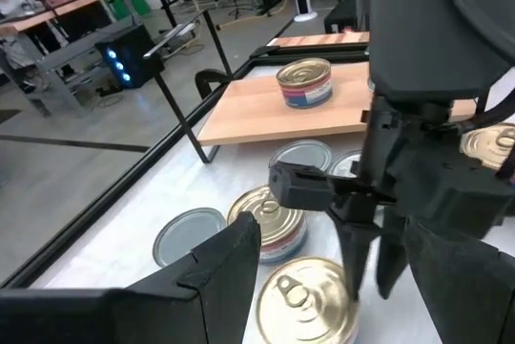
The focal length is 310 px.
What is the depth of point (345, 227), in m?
0.224
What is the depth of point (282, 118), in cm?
48.0
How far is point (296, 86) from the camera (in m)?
0.465
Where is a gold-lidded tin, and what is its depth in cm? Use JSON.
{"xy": [282, 223], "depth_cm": 33.4}
